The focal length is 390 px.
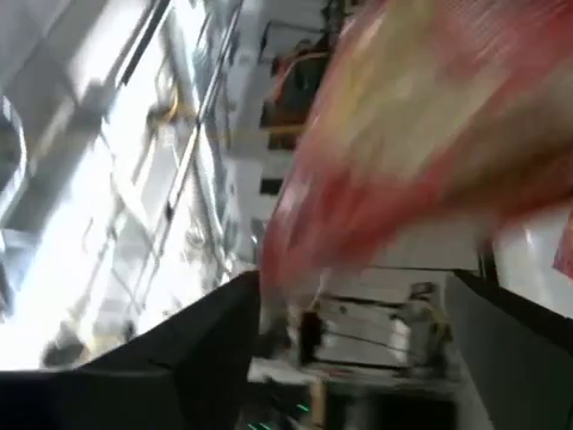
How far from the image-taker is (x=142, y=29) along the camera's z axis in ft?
11.806

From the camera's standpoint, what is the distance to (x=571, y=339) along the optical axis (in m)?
0.059

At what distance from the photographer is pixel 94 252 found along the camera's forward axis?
3.283 metres

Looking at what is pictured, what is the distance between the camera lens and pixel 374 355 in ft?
9.622

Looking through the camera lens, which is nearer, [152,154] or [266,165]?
[152,154]

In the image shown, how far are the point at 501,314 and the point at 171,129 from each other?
14.406 feet

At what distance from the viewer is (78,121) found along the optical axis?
3037 mm

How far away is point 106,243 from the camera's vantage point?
3.397m

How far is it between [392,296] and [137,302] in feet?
7.788

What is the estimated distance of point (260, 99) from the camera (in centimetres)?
508.9

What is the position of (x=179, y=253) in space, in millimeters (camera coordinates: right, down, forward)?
(-1147, 424, 4330)

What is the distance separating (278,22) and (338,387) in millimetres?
4472

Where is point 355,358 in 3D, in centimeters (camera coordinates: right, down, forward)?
(53.7, 111.8, 295.2)

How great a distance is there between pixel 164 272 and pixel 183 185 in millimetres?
968

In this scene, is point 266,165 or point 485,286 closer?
point 485,286

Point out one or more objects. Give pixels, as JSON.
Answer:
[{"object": "bag", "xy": [476, 131]}]

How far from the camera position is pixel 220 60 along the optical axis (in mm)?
4905
